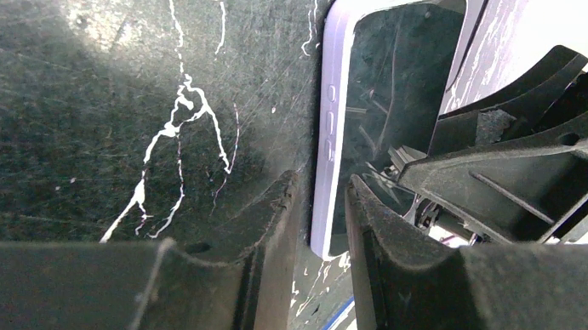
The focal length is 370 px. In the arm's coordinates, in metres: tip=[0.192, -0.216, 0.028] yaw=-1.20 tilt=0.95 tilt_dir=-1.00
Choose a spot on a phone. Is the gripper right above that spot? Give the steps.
Phone: pixel (395, 19)
Where the gripper would land: (290, 163)
Error right in the picture ≈ 0.050 m
Error up in the picture ≈ 0.050 m
Picture right, in the arm's axes = (cos(yaw), sin(yaw)) = (cos(-1.20), sin(-1.20)) = (0.362, -0.932)
Picture up, in the arm's axes = (-sin(yaw), cos(yaw)) = (0.932, 0.362)
Move = error right * picture right + error up * picture up = 0.050 * (0.362, -0.932) + 0.050 * (0.932, 0.362) = (0.065, -0.029) m
Goal = tip + move = (0.192, -0.216) + (0.065, -0.029) = (0.257, -0.245) m
Length of the move = sqrt(0.065^2 + (-0.029)^2) = 0.071 m
Lined up (within 0.02 m)? 0.071 >= 0.02, so no
